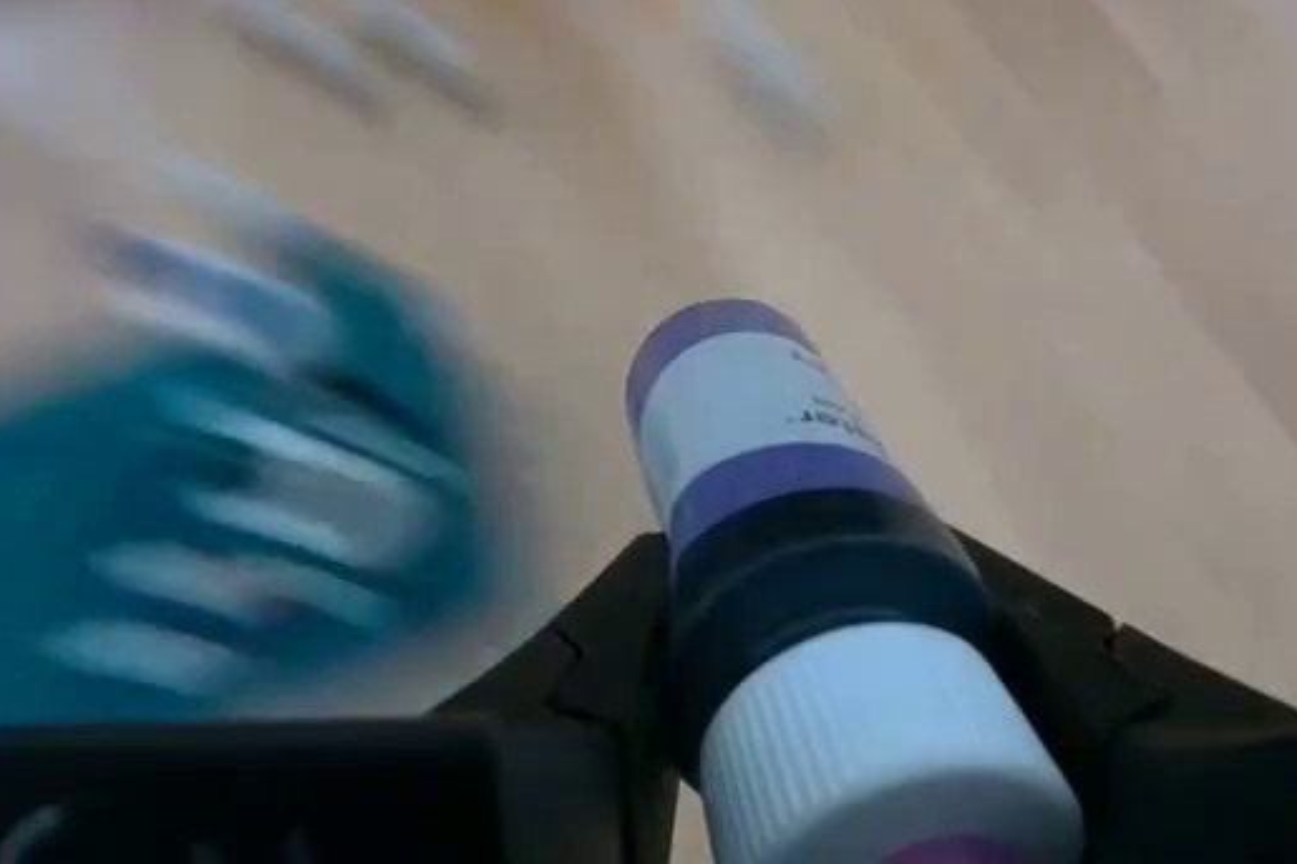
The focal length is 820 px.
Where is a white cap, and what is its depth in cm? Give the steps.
Location: (875, 751)
Edge pixels: (703, 743), (1041, 743)
Size in pixels = 1041 - 703 = 338 px
Actual size: about 2.7 cm
Depth = focal length * actual size / size in pixels = 820 * 2.7 / 338 = 6.6 cm
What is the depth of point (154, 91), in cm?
41.1
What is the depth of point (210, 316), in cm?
35.3
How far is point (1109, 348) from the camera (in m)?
0.298
